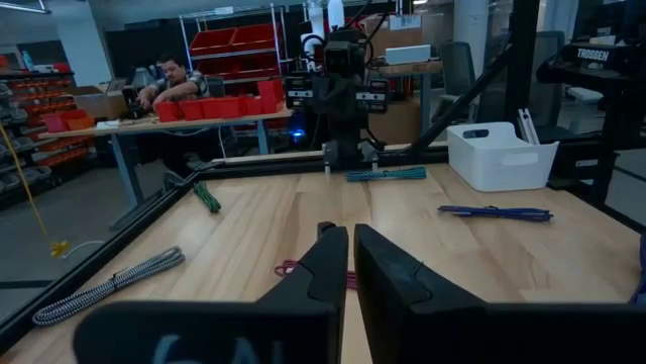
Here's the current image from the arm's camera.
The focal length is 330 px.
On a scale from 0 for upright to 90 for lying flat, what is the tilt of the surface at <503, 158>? 0 degrees
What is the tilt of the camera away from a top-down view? 69 degrees
